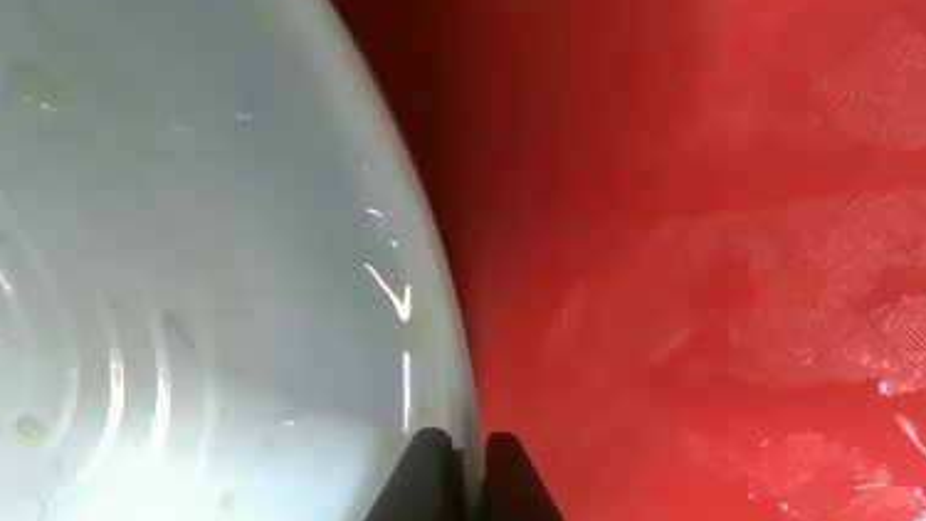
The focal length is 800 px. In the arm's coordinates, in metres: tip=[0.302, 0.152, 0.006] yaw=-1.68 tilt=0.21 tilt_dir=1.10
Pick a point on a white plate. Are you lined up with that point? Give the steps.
White plate: at (80, 243)
Where the gripper would land: (478, 419)
Error right in the image ≈ -0.051 m
Error up in the image ≈ 0.022 m
Image right, in the arm's axes = (cos(yaw), sin(yaw)) = (cos(-1.68), sin(-1.68)) = (-0.109, -0.994)
Image up, in the arm's axes = (-sin(yaw), cos(yaw)) = (0.994, -0.109)
Move = error right × image right + error up × image up = -0.051 × (-0.109, -0.994) + 0.022 × (0.994, -0.109) = (0.027, 0.048) m
Goal = tip + move = (0.302, 0.152) + (0.027, 0.048) = (0.329, 0.200) m
Distance to move = √(0.027² + 0.048²) = 0.055 m
Lined up (within 0.02 m)? 0.055 ≥ 0.02, so no
